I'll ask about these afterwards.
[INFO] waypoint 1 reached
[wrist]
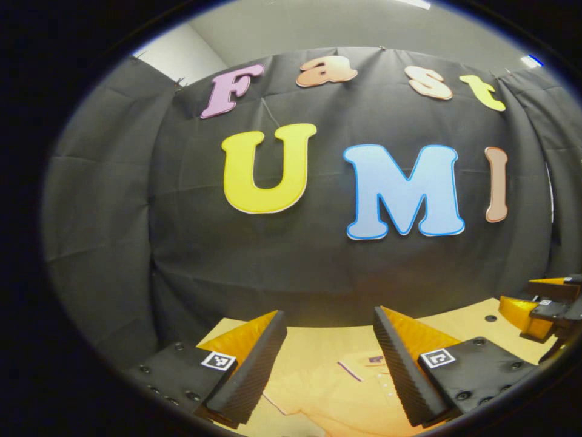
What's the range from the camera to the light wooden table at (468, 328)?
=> 34.8 centimetres.
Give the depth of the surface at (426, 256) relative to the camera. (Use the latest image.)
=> 52.8 centimetres.
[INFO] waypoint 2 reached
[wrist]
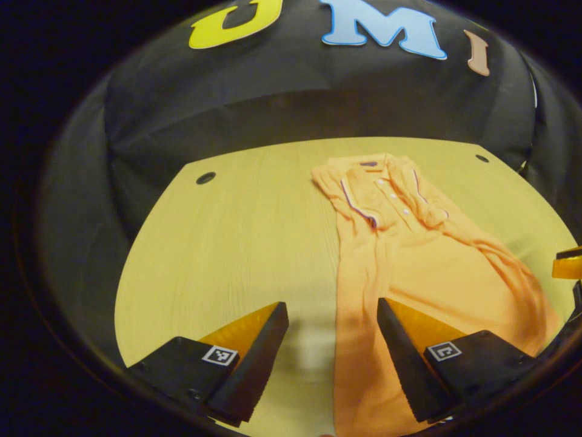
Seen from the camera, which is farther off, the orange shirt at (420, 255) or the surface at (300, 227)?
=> The surface at (300, 227).
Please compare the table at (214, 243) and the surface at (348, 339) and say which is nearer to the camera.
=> The surface at (348, 339).
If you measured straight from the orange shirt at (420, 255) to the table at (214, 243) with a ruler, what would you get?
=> 31.6 centimetres.
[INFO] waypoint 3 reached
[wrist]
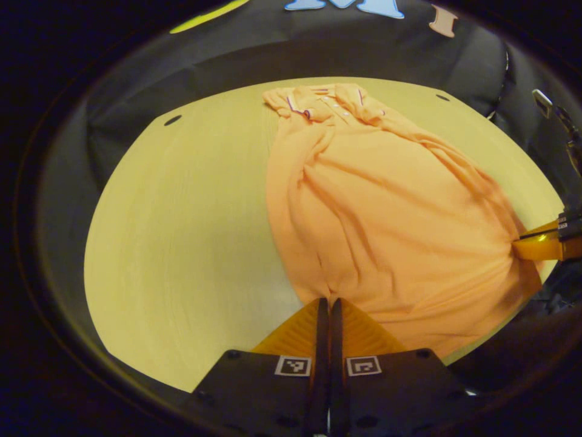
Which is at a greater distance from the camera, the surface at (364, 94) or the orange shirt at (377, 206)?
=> The surface at (364, 94).
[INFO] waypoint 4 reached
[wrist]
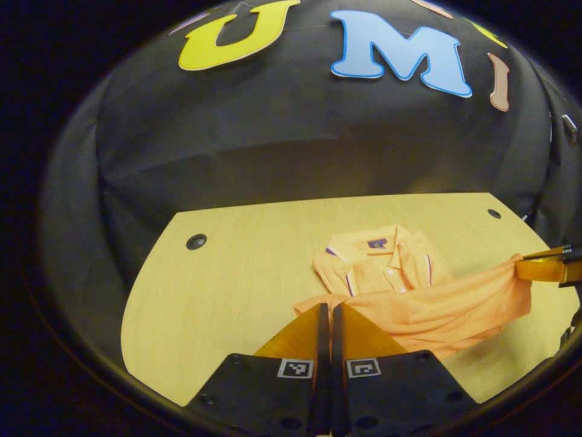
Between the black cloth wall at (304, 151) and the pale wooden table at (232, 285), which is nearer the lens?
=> The pale wooden table.
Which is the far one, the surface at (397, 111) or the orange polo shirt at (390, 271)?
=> The surface at (397, 111).
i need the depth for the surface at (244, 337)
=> 23.6 centimetres.
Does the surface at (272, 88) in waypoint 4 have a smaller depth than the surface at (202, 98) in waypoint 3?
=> Yes.
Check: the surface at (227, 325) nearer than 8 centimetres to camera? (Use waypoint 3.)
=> No.
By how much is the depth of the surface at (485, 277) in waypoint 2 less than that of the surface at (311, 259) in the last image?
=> 21.3 centimetres.
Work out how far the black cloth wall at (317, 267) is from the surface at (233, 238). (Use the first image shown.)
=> 31.8 centimetres.
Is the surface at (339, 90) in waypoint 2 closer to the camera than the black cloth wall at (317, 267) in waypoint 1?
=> Yes.
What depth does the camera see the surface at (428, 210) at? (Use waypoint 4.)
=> 44.9 centimetres.
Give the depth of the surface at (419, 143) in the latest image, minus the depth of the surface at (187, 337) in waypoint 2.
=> 23.0 centimetres.
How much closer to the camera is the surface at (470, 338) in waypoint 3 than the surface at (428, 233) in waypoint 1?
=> 44.2 centimetres.
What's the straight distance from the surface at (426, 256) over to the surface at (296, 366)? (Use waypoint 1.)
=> 58.4 centimetres.
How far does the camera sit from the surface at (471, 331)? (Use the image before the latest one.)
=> 8.8 centimetres.
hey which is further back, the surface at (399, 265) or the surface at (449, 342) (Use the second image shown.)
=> The surface at (399, 265).
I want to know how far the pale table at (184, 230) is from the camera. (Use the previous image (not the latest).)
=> 20.0 centimetres.
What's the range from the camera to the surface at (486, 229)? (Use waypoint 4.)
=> 34.7 centimetres.
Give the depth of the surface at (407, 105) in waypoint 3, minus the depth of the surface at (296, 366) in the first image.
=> -6.1 centimetres.
